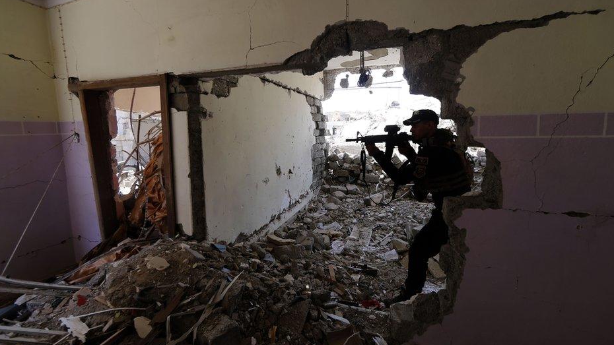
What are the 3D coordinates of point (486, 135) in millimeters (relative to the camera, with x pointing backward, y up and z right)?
(-1565, 200, 969)

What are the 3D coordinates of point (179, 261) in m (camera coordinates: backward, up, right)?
(-2.19, -0.68, -0.97)

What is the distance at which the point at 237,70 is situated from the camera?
2151 millimetres

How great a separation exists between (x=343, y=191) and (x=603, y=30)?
503cm

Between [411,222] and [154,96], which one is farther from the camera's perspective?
[154,96]

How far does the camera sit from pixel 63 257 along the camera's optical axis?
11.2 ft

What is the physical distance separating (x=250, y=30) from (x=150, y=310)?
6.52ft

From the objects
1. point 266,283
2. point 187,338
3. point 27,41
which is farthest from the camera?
point 27,41

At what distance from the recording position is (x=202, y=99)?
258cm

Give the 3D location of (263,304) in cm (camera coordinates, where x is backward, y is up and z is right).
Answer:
(-208, -96, -31)

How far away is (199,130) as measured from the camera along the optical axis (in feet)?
8.44

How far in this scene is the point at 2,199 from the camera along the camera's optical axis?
9.57ft

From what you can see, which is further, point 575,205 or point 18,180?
point 18,180

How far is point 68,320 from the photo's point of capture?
1.77m

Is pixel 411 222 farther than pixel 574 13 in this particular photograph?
Yes

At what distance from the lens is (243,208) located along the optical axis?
3385mm

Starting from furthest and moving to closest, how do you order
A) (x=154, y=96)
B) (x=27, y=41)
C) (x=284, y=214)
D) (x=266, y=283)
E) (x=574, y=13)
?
(x=154, y=96) > (x=284, y=214) > (x=27, y=41) > (x=266, y=283) > (x=574, y=13)

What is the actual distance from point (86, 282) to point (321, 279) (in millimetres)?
2094

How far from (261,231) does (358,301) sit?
168 centimetres

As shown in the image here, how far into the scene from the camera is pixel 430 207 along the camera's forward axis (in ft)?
17.4

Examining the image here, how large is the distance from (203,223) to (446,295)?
2.06 m

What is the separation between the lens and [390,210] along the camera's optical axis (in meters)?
5.26

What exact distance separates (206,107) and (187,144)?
41 cm
